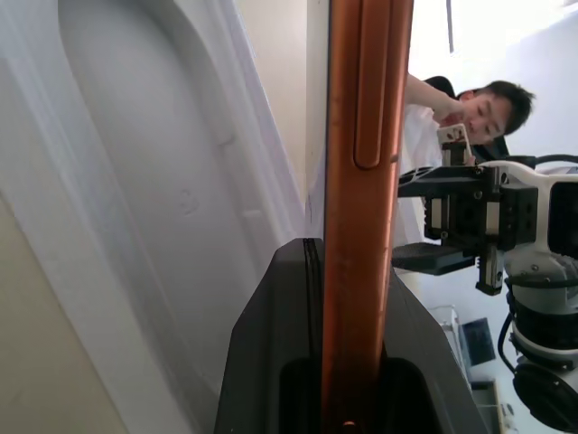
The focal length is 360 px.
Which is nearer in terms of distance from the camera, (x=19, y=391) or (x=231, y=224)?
(x=19, y=391)

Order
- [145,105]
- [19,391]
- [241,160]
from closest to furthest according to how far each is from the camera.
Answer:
[19,391], [145,105], [241,160]

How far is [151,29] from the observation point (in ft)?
0.426

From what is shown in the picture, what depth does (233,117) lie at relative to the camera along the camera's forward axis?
0.158 metres

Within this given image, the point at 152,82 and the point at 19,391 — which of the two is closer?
the point at 19,391

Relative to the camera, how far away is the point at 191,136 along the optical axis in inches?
5.67

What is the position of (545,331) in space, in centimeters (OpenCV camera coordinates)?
(20.8, 9.2, 28.8)

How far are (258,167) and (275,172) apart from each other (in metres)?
0.014

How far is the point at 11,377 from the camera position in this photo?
8.4 cm

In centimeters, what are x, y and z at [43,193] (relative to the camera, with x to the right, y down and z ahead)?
(-6.1, -0.6, 8.8)

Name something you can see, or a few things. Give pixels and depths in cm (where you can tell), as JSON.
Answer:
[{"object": "person", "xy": [451, 118]}, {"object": "phone", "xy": [366, 181], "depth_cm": 5.4}]

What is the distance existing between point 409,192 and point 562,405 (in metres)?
0.244

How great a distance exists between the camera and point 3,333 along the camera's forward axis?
0.084m

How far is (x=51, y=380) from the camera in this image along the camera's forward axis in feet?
0.297

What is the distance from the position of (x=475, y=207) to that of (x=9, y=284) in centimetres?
21.7

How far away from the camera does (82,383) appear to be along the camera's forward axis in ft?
0.312

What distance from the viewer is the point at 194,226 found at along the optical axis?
5.38 inches
